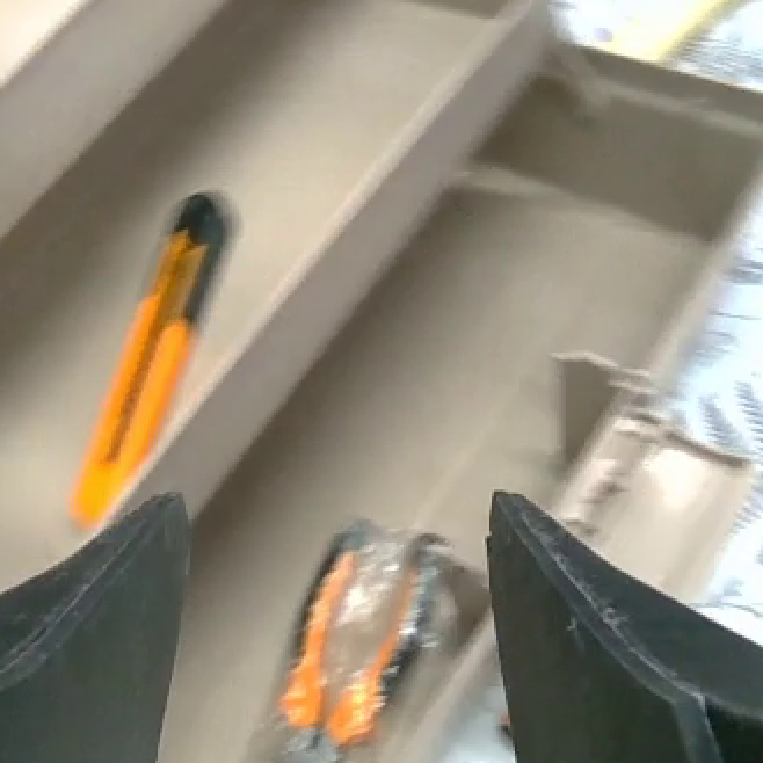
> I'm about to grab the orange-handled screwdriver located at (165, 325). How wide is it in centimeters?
3 cm
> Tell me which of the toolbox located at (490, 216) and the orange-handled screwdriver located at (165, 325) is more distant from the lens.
the toolbox
